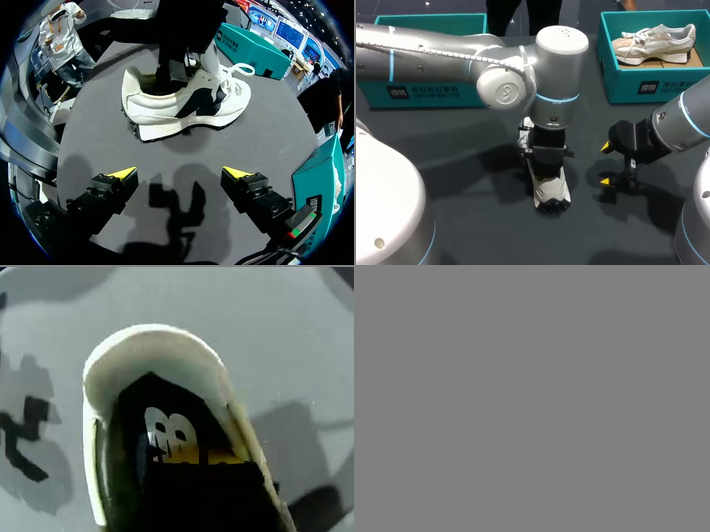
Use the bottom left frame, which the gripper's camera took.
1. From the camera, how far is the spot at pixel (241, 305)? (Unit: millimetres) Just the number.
176
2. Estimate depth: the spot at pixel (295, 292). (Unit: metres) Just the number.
0.17
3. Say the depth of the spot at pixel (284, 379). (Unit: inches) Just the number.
6
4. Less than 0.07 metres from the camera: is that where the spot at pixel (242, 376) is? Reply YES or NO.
NO.
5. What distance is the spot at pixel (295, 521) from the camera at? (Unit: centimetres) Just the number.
14
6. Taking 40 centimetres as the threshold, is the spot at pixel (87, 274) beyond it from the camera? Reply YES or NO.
NO.
